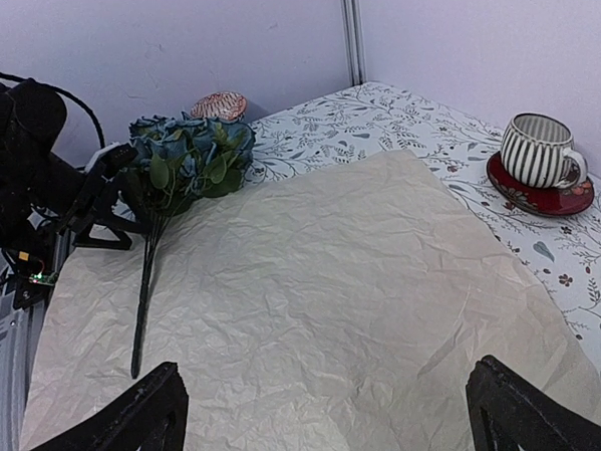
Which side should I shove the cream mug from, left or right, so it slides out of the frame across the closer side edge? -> Left.
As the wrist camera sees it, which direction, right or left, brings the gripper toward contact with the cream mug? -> Right.
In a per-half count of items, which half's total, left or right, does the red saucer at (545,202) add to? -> Right.
